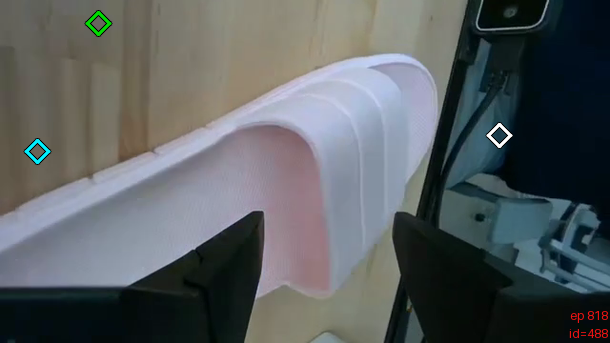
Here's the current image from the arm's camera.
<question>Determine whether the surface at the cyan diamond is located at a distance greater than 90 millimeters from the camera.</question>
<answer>yes</answer>
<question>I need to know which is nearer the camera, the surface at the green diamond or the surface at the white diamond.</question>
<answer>the surface at the green diamond</answer>
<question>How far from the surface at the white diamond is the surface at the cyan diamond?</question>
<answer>around 734 millimeters</answer>
